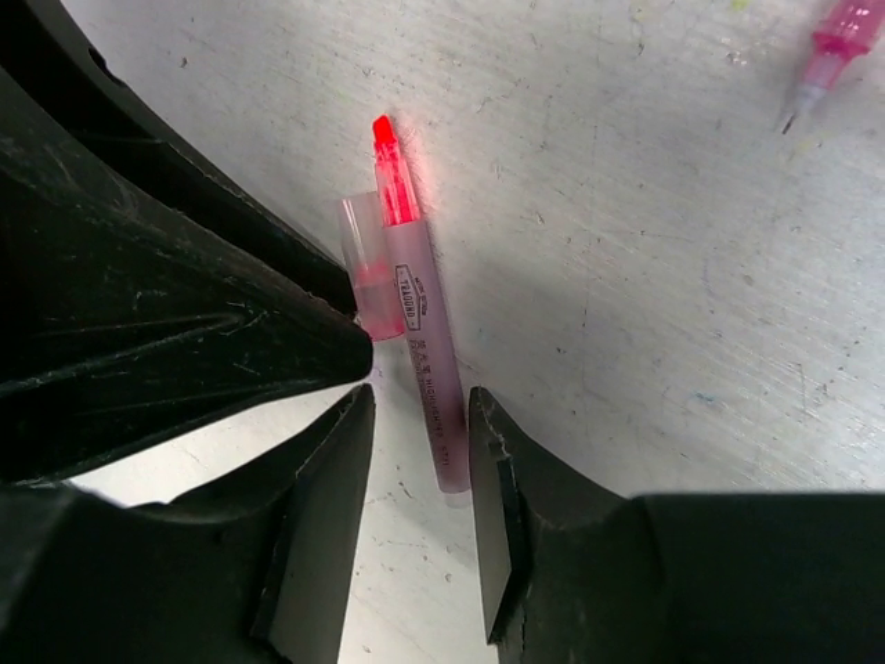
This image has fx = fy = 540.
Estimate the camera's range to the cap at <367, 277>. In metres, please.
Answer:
0.145 metres
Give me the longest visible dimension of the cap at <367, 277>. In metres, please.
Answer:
0.040 metres
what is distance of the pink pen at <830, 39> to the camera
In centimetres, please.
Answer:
8.7 centimetres
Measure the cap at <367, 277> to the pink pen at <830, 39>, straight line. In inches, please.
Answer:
4.2 inches
